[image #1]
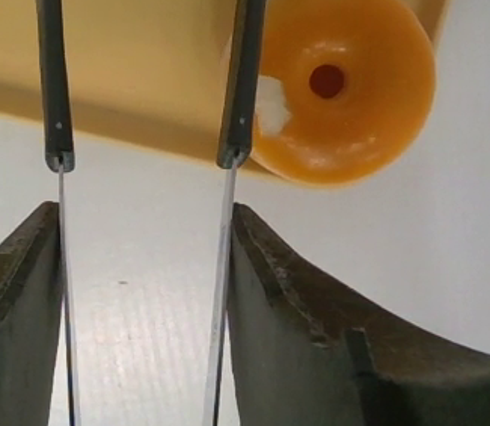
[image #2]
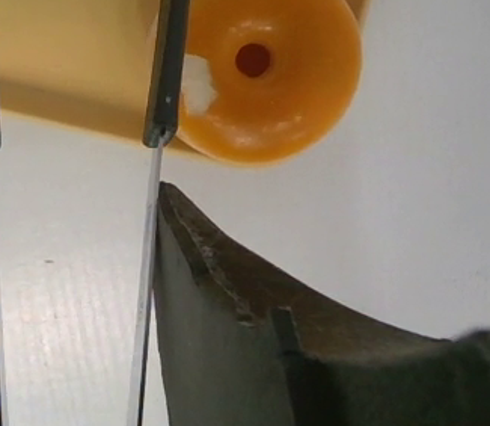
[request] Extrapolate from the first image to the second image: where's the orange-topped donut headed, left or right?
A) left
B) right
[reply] A)
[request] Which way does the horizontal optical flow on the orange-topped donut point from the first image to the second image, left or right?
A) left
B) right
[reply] A)
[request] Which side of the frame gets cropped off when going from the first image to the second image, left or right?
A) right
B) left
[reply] B)
